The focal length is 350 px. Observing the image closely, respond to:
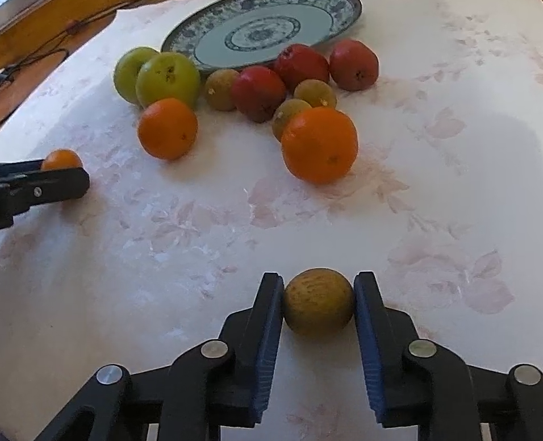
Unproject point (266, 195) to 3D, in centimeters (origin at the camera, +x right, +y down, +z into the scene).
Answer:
(-0.2, -1.2, 17.5)

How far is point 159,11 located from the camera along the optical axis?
0.406m

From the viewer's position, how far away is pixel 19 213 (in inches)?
6.33

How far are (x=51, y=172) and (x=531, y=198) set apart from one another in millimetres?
256

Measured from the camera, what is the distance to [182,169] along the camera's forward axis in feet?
0.656

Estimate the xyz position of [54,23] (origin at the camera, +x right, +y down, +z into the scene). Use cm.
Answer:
(-43.6, -35.8, 50.0)

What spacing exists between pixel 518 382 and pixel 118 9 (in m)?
0.694

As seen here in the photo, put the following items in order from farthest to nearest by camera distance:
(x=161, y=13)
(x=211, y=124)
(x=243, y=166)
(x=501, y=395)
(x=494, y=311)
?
(x=161, y=13) → (x=211, y=124) → (x=243, y=166) → (x=494, y=311) → (x=501, y=395)

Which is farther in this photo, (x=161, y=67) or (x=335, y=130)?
(x=161, y=67)

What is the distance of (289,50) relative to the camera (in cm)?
19.4

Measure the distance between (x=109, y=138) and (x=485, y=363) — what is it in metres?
0.268

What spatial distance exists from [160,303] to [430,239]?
0.407 feet

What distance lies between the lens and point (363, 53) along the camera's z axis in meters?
0.188

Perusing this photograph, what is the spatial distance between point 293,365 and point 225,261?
5.7cm

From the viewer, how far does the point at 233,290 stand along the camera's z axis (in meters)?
0.150

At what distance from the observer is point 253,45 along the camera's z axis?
0.865 feet

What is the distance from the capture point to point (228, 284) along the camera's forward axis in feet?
0.498

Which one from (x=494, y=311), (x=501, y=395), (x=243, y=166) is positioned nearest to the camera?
(x=501, y=395)

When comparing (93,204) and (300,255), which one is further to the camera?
(93,204)

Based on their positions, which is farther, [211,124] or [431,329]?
[211,124]

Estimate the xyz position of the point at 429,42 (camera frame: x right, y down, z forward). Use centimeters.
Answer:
(11.5, -13.2, 21.7)

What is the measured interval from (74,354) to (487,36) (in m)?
0.343

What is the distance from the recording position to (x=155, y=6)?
1.399 ft
